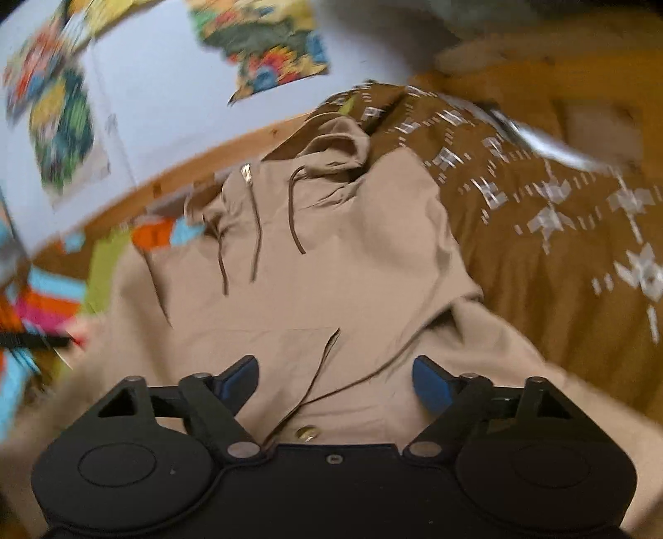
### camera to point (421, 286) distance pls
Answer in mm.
I'd say 241 millimetres.

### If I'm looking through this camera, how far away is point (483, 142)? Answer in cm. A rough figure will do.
31 centimetres, roughly.

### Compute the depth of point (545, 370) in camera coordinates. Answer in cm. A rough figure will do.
About 13 centimetres.

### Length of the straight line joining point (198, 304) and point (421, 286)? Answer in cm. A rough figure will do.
Estimated: 27 centimetres.

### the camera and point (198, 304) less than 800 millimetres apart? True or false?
True

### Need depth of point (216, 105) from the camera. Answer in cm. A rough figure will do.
About 57 centimetres from the camera.

